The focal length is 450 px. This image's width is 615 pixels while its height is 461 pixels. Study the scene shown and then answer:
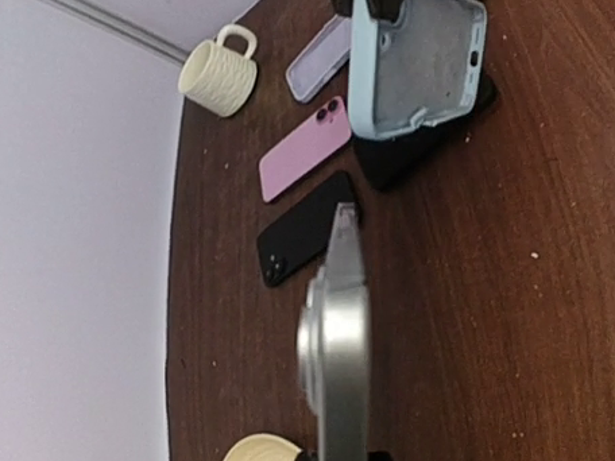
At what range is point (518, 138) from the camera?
336 millimetres

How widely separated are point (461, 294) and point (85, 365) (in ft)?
1.726

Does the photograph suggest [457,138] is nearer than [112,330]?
Yes

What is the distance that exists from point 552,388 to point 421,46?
23.8 centimetres

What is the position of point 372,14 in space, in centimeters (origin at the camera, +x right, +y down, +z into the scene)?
(2.3, -8.1, 15.5)

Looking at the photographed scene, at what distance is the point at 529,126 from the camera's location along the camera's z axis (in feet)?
1.085

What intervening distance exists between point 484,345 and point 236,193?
1.309 feet

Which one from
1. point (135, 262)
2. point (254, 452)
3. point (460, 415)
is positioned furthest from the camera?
point (135, 262)

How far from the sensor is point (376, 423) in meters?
0.364

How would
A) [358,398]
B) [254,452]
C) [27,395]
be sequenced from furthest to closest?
[27,395] > [254,452] > [358,398]

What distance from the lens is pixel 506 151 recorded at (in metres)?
0.342

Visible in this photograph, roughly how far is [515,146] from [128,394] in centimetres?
60.2

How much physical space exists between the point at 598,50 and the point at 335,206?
29.0cm

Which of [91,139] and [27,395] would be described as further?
[91,139]

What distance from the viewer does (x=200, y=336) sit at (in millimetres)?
596

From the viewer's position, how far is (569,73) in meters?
0.311

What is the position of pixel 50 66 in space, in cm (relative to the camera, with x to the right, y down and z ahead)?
(-46.5, -29.3, 69.6)

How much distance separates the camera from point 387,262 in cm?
40.2

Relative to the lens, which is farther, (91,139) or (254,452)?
(91,139)

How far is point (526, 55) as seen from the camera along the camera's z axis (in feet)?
1.130

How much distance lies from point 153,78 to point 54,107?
0.760 feet

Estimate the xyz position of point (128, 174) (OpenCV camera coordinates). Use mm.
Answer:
(-312, -97, 749)

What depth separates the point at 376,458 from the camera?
0.282ft
